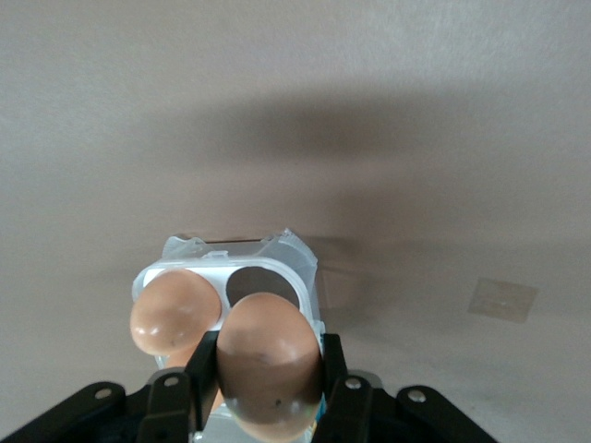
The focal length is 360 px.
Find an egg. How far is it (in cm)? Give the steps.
Position in the image: (270, 360)
Opposite edges: (218, 367), (320, 367)
Span in pixels = 320 - 218 = 102 px
True span ≈ 3.8 cm
Distance = focal length × true span / span in pixels = 360 × 3.8 / 102 = 13.4 cm
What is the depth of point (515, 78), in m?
0.153
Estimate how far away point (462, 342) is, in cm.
20.5
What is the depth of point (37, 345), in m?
0.297
